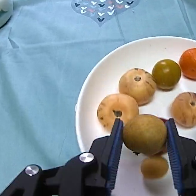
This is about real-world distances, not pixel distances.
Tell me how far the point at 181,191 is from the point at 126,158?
133mm

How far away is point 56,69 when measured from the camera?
281 mm

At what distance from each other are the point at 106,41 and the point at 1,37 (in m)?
0.23

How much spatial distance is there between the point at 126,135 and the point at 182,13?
355 mm

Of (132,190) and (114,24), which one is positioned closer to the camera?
(132,190)

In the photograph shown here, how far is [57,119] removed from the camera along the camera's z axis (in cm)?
23.4

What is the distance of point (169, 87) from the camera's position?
0.22 m

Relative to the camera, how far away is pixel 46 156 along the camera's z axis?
208mm

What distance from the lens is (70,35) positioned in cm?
32.7

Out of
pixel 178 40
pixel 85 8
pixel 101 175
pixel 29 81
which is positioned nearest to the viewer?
pixel 101 175

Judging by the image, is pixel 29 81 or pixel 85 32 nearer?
pixel 29 81

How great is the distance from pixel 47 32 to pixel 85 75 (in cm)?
14.3

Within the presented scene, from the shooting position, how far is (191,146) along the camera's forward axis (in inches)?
3.37

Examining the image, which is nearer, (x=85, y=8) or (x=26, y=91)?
(x=26, y=91)

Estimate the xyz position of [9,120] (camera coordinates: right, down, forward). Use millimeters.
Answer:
(-126, 34, 237)

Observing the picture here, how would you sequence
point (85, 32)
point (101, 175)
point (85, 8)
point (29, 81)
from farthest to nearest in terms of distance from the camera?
point (85, 8) → point (85, 32) → point (29, 81) → point (101, 175)

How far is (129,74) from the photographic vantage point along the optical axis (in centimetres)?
21.7

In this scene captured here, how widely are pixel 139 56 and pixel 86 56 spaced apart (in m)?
0.09

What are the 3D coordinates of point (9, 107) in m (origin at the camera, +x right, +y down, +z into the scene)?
(-0.132, 0.017, 0.249)

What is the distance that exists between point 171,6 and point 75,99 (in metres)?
0.31

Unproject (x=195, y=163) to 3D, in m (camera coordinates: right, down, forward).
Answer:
(0.041, 0.031, 0.069)

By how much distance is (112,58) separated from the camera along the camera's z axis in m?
0.24

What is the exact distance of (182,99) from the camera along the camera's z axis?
0.622ft
